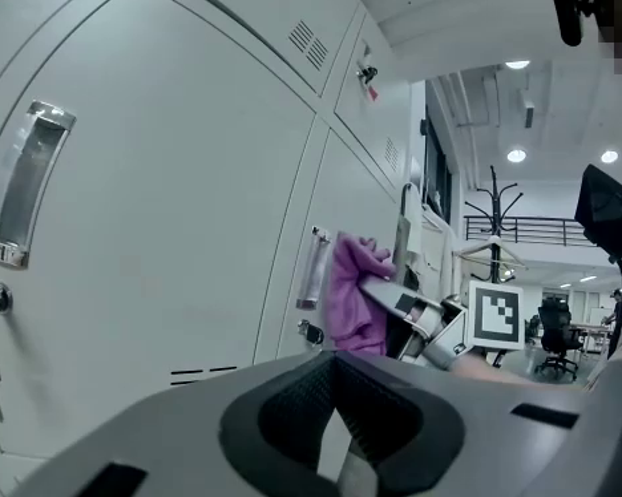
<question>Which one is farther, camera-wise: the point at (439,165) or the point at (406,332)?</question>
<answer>point at (439,165)</answer>
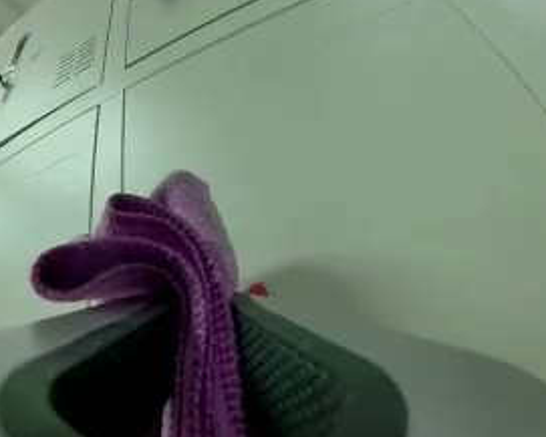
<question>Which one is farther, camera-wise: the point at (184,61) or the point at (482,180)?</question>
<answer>point at (184,61)</answer>
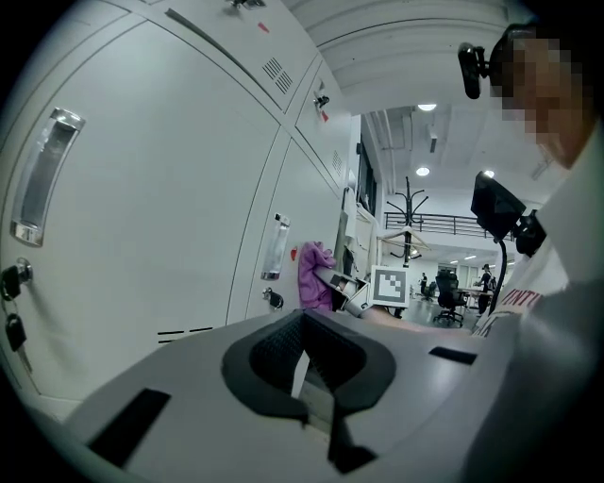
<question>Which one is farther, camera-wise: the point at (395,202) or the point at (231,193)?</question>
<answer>point at (395,202)</answer>
